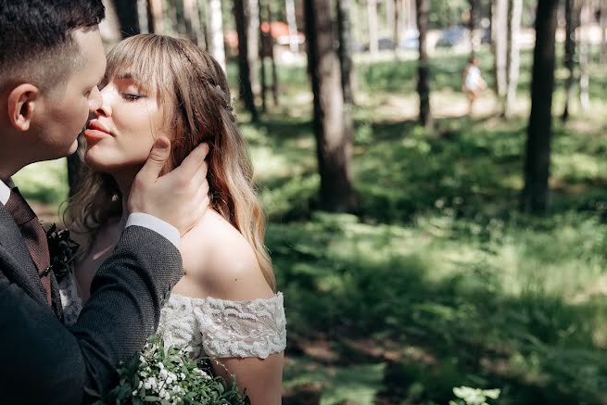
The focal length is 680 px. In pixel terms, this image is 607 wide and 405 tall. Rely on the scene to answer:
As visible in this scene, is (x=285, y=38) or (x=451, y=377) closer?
(x=451, y=377)

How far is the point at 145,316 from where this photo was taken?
63.5 inches

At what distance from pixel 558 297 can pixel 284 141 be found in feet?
40.0

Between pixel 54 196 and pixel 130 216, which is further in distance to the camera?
pixel 54 196

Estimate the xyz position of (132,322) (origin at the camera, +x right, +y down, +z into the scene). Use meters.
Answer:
(-0.40, 0.28, 1.57)

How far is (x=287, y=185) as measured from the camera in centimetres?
1388

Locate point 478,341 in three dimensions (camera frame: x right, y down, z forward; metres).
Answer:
(1.74, 1.39, 6.76)

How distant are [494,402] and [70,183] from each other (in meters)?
3.77

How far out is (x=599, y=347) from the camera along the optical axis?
6836 millimetres

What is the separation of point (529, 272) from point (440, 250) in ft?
4.07

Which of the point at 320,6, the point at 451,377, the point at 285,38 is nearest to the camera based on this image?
the point at 451,377

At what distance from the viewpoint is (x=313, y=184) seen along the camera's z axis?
13.9 meters

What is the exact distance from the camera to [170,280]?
1729mm

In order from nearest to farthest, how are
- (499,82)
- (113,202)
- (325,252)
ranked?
(113,202) < (325,252) < (499,82)

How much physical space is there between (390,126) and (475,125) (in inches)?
101

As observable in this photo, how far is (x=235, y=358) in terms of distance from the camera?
6.83 ft

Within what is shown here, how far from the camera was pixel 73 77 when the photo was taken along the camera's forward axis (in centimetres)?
166

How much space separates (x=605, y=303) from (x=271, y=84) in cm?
2258

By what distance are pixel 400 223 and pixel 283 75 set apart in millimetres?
24629

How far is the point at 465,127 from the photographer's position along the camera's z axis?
2038 centimetres

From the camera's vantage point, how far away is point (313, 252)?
8258mm

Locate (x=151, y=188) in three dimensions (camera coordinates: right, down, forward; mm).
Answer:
(-440, -40, 1972)

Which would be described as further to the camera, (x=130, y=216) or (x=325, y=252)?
(x=325, y=252)
